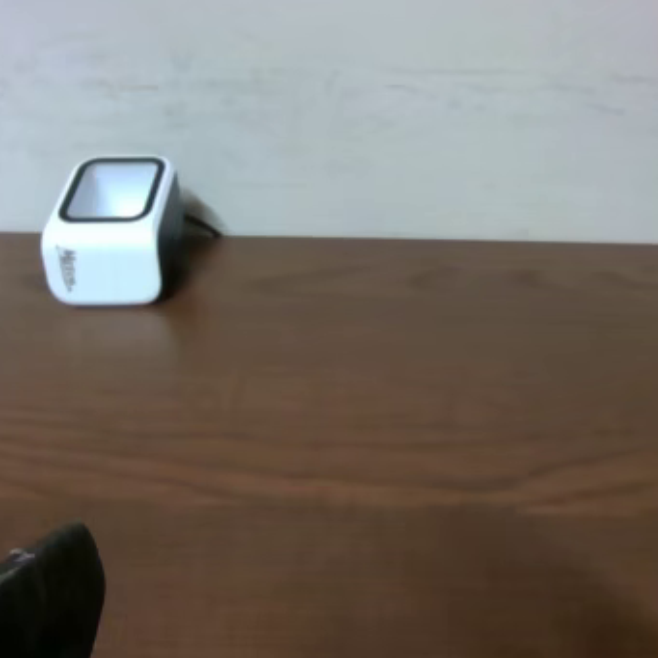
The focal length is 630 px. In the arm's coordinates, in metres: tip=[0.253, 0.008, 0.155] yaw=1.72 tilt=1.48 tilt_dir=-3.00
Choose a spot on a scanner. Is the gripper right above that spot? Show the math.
Scanner: at (110, 230)
Where the gripper would land: below the picture
Gap right in the picture ≈ -0.215 m
Gap up in the picture ≈ 0.378 m
Picture right, in the arm's axes = (cos(yaw), sin(yaw)) = (cos(1.72), sin(1.72)) = (-0.149, 0.989)
Picture up, in the arm's axes = (-sin(yaw), cos(yaw)) = (-0.989, -0.149)
Move = gap right × picture right + gap up × picture up = -0.215 × (-0.149, 0.989) + 0.378 × (-0.989, -0.149) = (-0.342, -0.269) m
New position = tip + move = (0.253, 0.008) + (-0.342, -0.269) = (-0.089, -0.261) m
Distance to move = √((-0.342)² + (-0.269)²) = 0.435 m
Lined up (within 0.02 m)? 0.435 ≥ 0.02, so no
